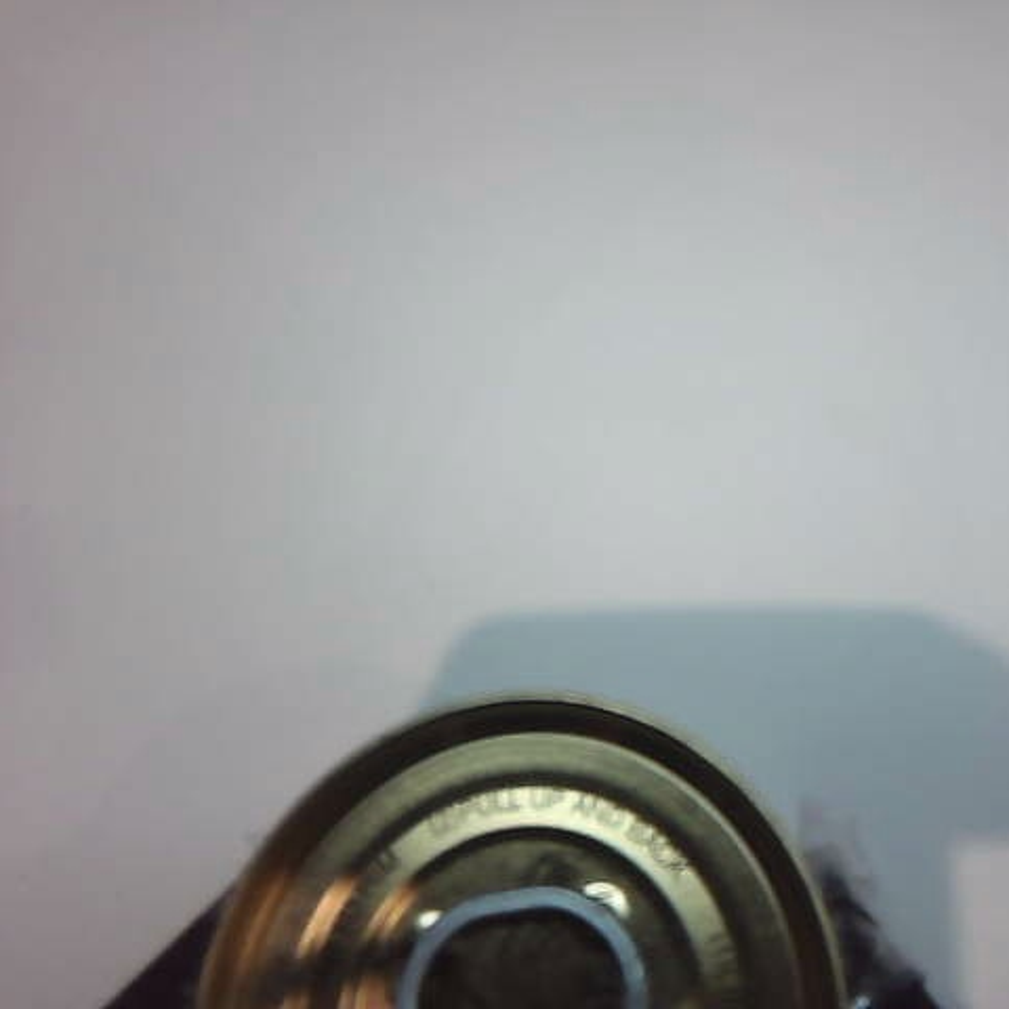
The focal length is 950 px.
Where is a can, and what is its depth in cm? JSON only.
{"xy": [516, 850], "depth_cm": 8.7}
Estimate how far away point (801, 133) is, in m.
0.158
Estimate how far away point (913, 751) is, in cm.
12.3
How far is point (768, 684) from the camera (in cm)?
12.8
